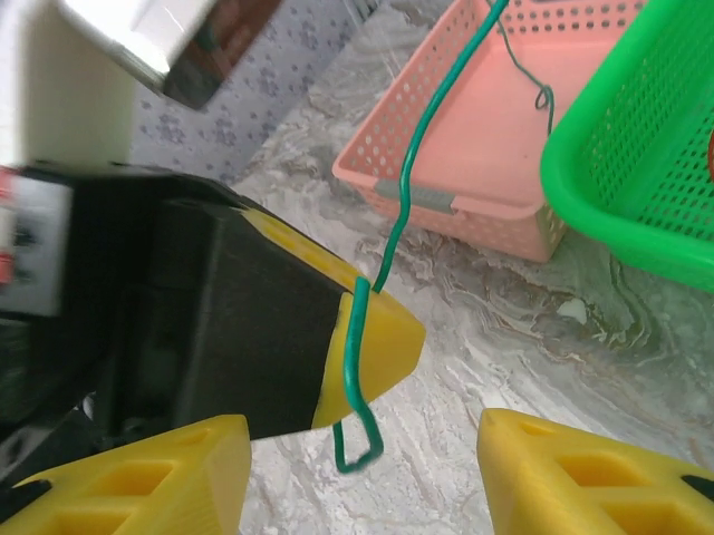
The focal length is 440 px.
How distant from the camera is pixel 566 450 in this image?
7.2cm

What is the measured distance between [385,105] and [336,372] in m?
0.390

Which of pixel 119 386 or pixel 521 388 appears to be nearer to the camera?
pixel 119 386

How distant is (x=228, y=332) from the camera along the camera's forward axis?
10.0 cm

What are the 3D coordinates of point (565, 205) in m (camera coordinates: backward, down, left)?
(-0.265, -0.038, -0.126)

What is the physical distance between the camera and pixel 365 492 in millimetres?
328

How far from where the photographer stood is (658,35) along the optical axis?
1.015 feet

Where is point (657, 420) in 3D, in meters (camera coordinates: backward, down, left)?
(-0.267, 0.095, -0.185)

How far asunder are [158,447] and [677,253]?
248mm

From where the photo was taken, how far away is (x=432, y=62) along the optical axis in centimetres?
47.4

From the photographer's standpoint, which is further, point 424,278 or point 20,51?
point 424,278

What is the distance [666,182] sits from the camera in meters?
0.337

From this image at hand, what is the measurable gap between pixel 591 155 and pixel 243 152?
0.579 m

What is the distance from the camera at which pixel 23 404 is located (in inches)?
2.90

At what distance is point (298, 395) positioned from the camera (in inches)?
4.13

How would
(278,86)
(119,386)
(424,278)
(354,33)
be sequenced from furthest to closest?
(354,33), (278,86), (424,278), (119,386)

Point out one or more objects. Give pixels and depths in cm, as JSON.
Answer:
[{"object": "pink basket", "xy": [502, 224], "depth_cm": 32.7}]

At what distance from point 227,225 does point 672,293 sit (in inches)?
12.62
